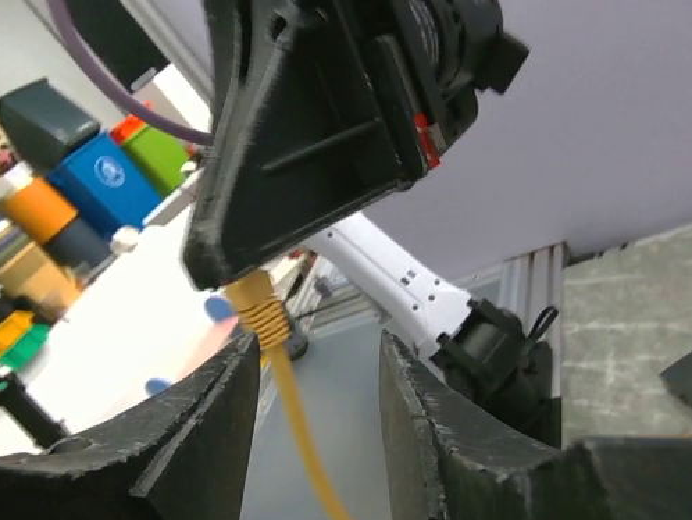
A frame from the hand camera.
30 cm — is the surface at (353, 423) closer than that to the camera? no
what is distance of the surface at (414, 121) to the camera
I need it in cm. 19.2 cm
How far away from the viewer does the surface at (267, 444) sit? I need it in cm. 84.8 cm
